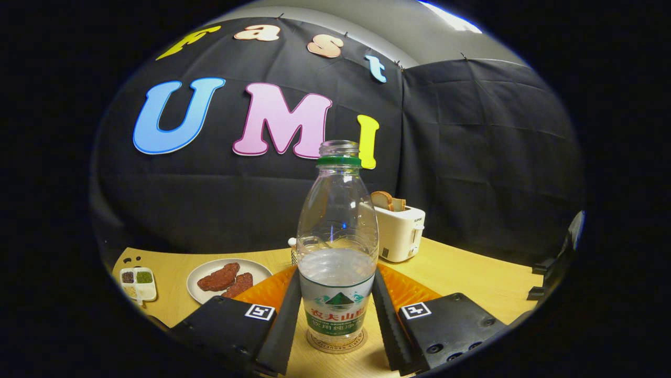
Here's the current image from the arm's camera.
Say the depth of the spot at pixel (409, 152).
Looks like 102.3 cm.
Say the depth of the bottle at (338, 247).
Looks like 10.3 cm.
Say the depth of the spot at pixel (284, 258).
Looks like 47.3 cm.
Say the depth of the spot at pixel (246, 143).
Looks like 44.4 cm.
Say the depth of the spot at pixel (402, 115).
Looks like 101.0 cm.
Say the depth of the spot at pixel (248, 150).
Looks like 45.2 cm.
